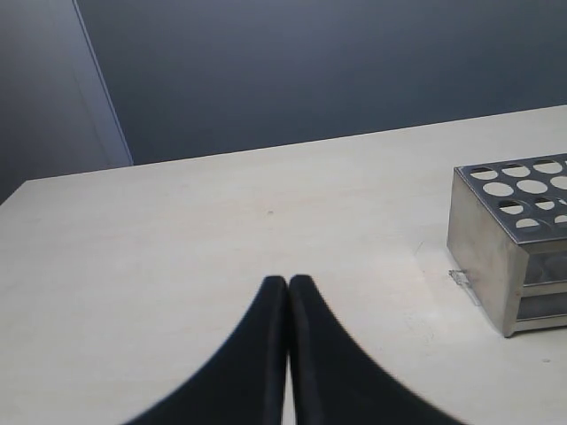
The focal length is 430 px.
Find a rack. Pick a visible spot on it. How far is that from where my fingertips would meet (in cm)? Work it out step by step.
Where the fingertips would meet: pixel (287, 309), depth ≈ 12.0 cm
Rack: pixel (514, 240), depth ≈ 30.3 cm
Forward = object depth - fingertip depth = 30.3 - 12.0 = 18.3 cm
Right of the fingertips ≈ 15.9 cm
Down from the fingertips ≈ 0.1 cm
Straight-line distance = √(forward² + right² + down²) = √(18.3² + 15.9² + 0.1²) = 24.2 cm
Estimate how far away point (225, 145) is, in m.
1.058
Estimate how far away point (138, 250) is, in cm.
50.7
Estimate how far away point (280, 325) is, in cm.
9.2
